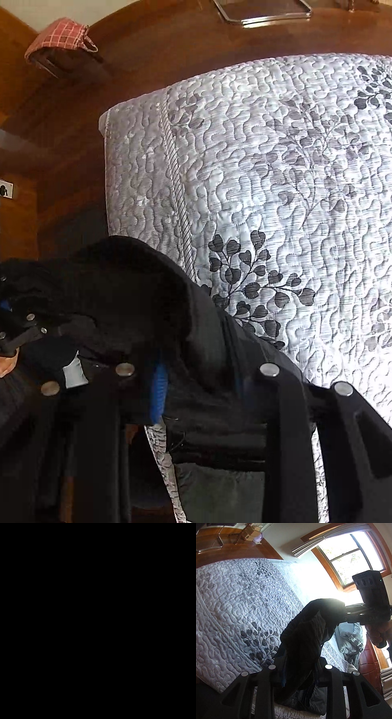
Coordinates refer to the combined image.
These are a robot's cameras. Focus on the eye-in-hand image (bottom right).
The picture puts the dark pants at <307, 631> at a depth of 4 in.
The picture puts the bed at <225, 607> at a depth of 9 in.
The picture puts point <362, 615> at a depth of 5 in.
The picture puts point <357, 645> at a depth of 43 in.
